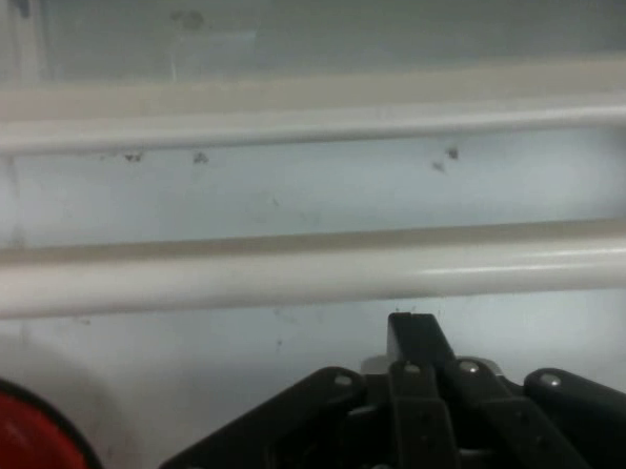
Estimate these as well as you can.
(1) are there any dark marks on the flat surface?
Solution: yes, a few small smudges
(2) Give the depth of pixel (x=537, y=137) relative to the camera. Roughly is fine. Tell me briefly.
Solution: Somewhere near 33 cm.
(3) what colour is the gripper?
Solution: mostly black
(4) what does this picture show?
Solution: a black gripper in front of a pale, smudged surface with long off-white bars running across it, and a red rounded thing with a black rim in the bottom left corner.
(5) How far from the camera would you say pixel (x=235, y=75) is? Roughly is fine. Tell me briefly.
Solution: I'd estimate 35 cm.
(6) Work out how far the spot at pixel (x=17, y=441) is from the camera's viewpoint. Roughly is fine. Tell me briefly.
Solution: The camera is 23 cm from the spot at pixel (x=17, y=441).
